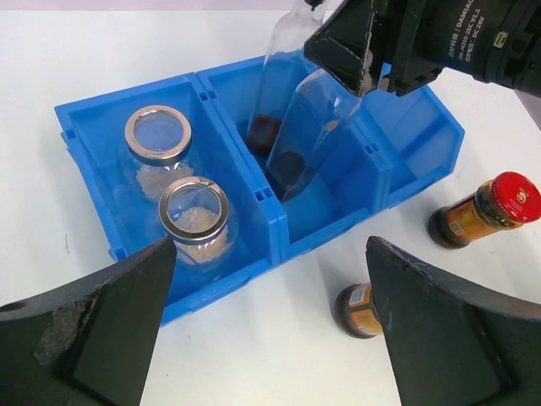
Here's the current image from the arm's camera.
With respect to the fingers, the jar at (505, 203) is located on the right.
